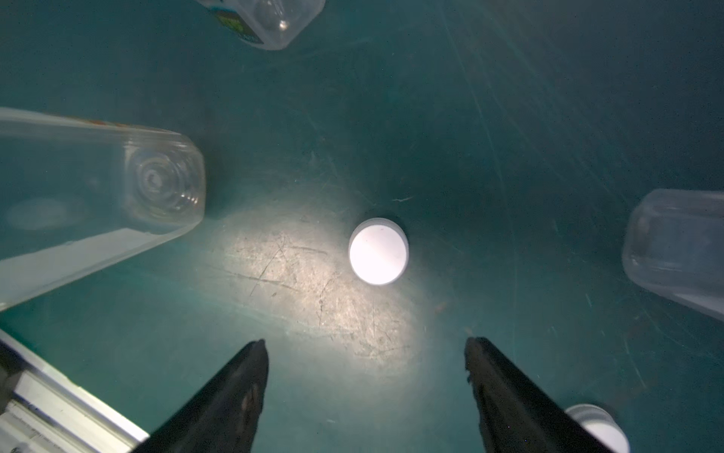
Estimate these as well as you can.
(1) Tell me if the small cap at <378, 242> would slide into a 0.95 in opening without touching the sides. Return a boolean.
Solution: False
